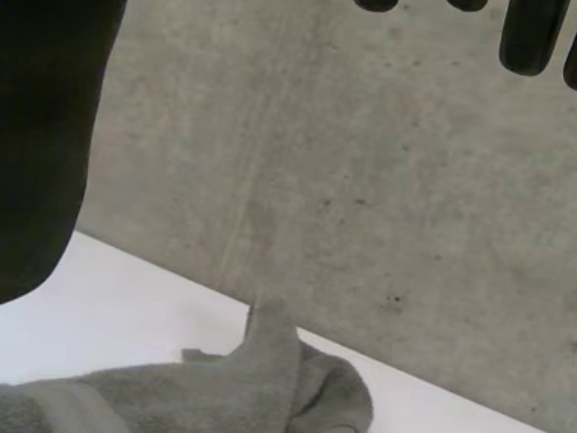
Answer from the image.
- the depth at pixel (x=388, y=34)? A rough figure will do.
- The depth of pixel (x=388, y=34) is 0.63 m.
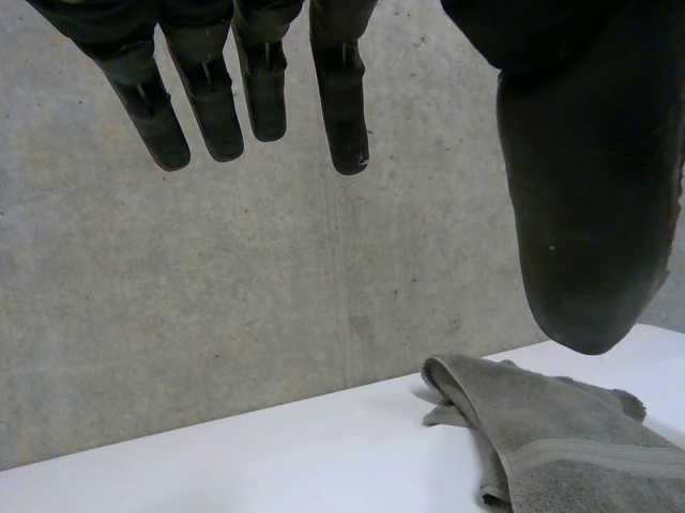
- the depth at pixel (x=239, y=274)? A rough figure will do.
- The depth of pixel (x=239, y=274) is 0.64 m.
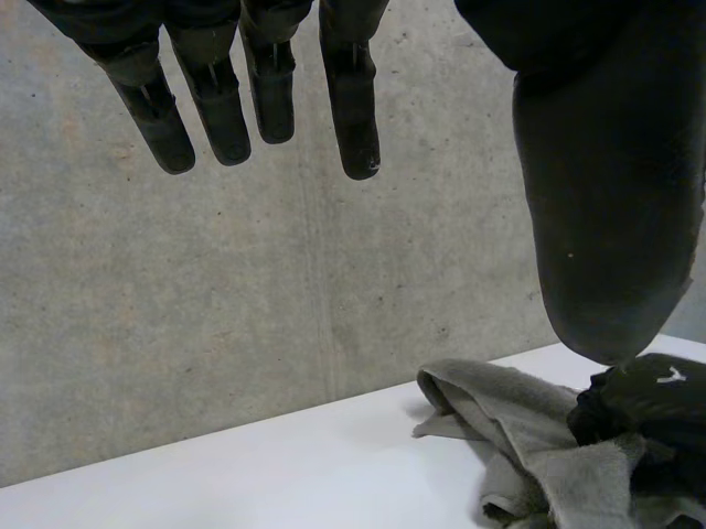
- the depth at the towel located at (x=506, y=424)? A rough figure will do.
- The depth of the towel located at (x=506, y=424) is 0.48 m.
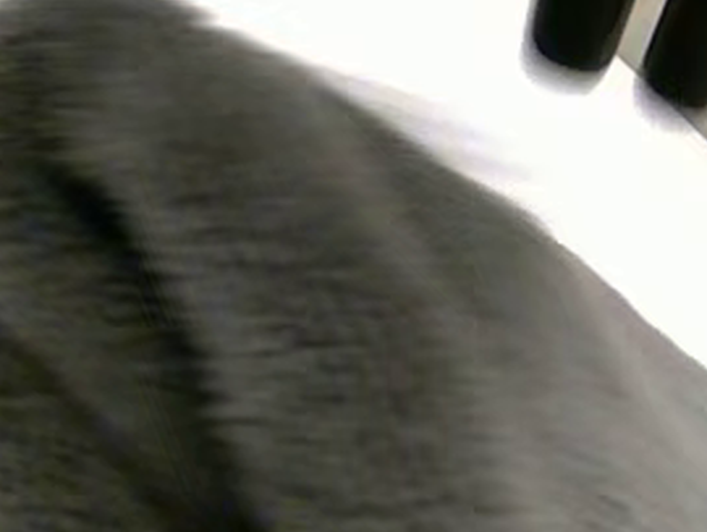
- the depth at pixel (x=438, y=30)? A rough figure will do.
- The depth of pixel (x=438, y=30) is 0.62 m.
